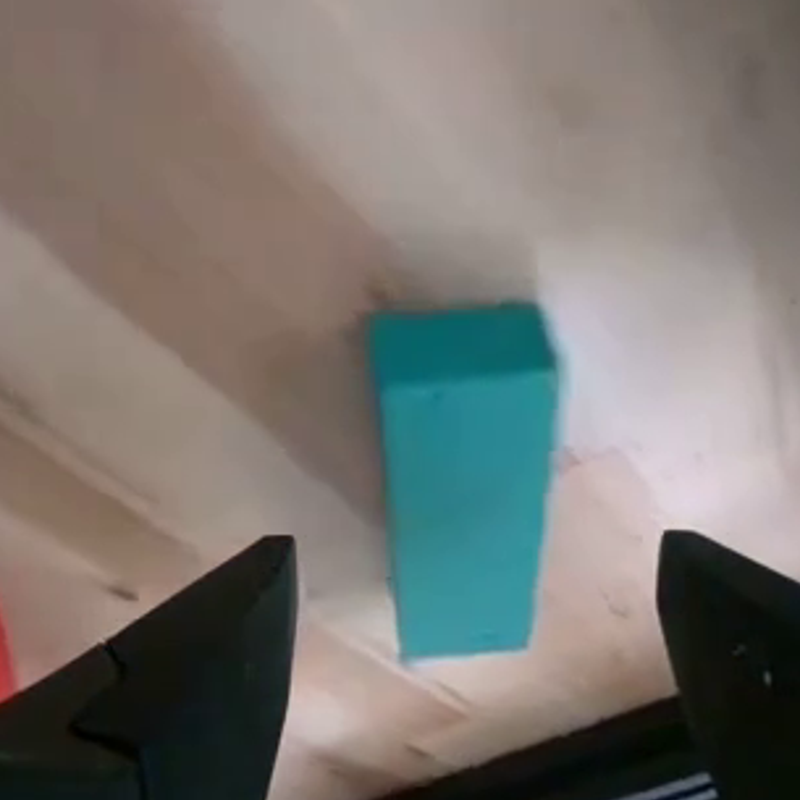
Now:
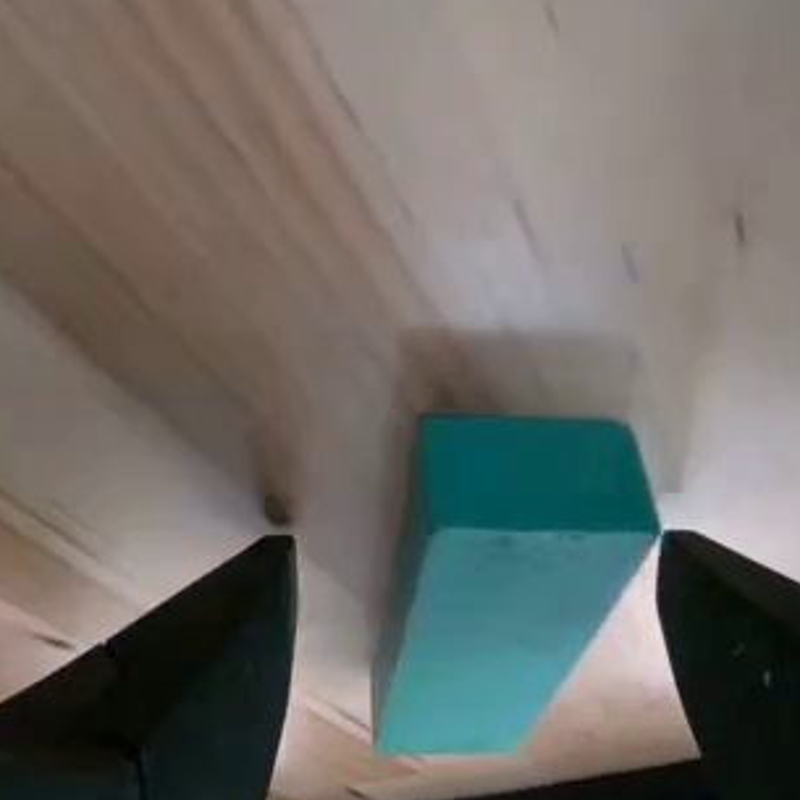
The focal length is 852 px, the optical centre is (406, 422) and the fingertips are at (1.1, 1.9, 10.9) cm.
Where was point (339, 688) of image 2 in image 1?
[366, 616]
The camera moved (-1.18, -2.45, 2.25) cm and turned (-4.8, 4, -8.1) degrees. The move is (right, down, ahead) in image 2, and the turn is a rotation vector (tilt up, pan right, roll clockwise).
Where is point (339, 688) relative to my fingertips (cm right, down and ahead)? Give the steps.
In image 1: (366, 616)
Lens distortion: small
Without the rotation = (366, 616) rotated by (4.8, -4, 8.1) degrees = (286, 532)
Shift in y = 532 - 688 = -156 px
Pixels from centre = 532 - 422 = 110 px
Depth = (focal length * move down - pixels from centre * move ahead) / shift = (852 * (-2.45) - 110 * 2.25) / (-156) = (-2087.4 - 247.5) / (-156) = -2334.9 / (-156) = 15.0 cm
Right of the camera = (x - centre x) * depth / focal length = (339 - 406) * 15.0 / 852 = -1.2 cm
Down from the camera = (y - centre y) * depth / focal length = (688 - 422) * 15.0 / 852 = 4.7 cm
Offset = (right, down, depth) - fingertips = (-1.2, 4.7, 15.0) - (1.1, 1.9, 10.9) = (-2.3, 2.8, 4.1) cm
If I closed now, would that point be between the fingertips? no
